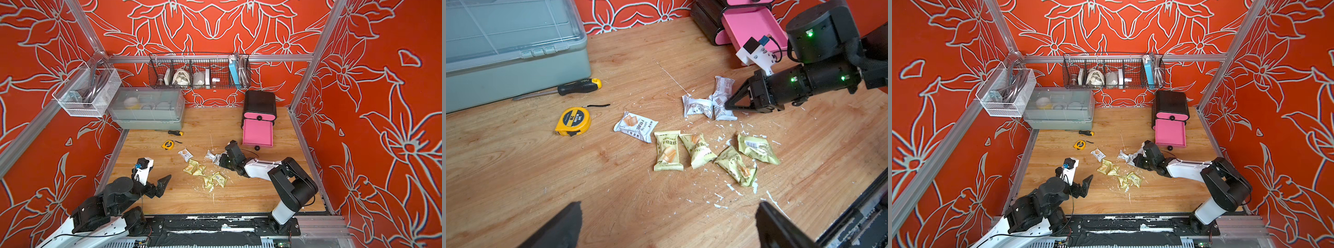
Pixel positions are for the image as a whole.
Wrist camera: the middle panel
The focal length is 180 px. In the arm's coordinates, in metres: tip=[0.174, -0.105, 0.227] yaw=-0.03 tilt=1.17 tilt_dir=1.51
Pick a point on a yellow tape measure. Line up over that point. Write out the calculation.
Yellow tape measure: at (573, 121)
Spot straight below the gripper: (655, 246)
Gap right in the picture ≈ -0.175 m
Gap up in the picture ≈ 0.194 m
Picture right, in the arm's axes = (cos(yaw), sin(yaw)) = (cos(-0.03), sin(-0.03)) = (1.000, -0.030)
Picture up, in the arm's axes = (-sin(yaw), cos(yaw)) = (0.030, 1.000)
Move = gap right × picture right + gap up × picture up = -0.175 × (1.000, -0.030) + 0.194 × (0.030, 1.000) = (-0.169, 0.199) m
Target = tip + move = (0.174, -0.105) + (-0.169, 0.199) = (0.005, 0.094) m
Distance to move = √((-0.169)² + 0.199²) = 0.261 m
Lined up to begin with (within 0.02 m)? 0.261 ≥ 0.02, so no
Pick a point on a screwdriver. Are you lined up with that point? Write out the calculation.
Screwdriver: at (579, 86)
Spot straight below the gripper: (655, 246)
Gap right in the picture ≈ -0.192 m
Gap up in the picture ≈ 0.288 m
Picture right, in the arm's axes = (cos(yaw), sin(yaw)) = (cos(-0.03), sin(-0.03)) = (1.000, -0.030)
Picture up, in the arm's axes = (-sin(yaw), cos(yaw)) = (0.030, 1.000)
Move = gap right × picture right + gap up × picture up = -0.192 × (1.000, -0.030) + 0.288 × (0.030, 1.000) = (-0.183, 0.294) m
Target = tip + move = (0.174, -0.105) + (-0.183, 0.294) = (-0.009, 0.189) m
Distance to move = √((-0.183)² + 0.294²) = 0.346 m
Lined up (within 0.02 m)? 0.346 ≥ 0.02, so no
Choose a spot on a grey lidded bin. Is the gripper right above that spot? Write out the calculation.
Grey lidded bin: at (495, 27)
Spot straight below the gripper: (655, 246)
Gap right in the picture ≈ -0.292 m
Gap up in the picture ≈ 0.277 m
Picture right, in the arm's axes = (cos(yaw), sin(yaw)) = (cos(-0.03), sin(-0.03)) = (1.000, -0.030)
Picture up, in the arm's axes = (-sin(yaw), cos(yaw)) = (0.030, 1.000)
Move = gap right × picture right + gap up × picture up = -0.292 × (1.000, -0.030) + 0.277 × (0.030, 1.000) = (-0.284, 0.286) m
Target = tip + move = (0.174, -0.105) + (-0.284, 0.286) = (-0.110, 0.181) m
Distance to move = √((-0.284)² + 0.286²) = 0.403 m
Lined up (within 0.02 m)? 0.403 ≥ 0.02, so no
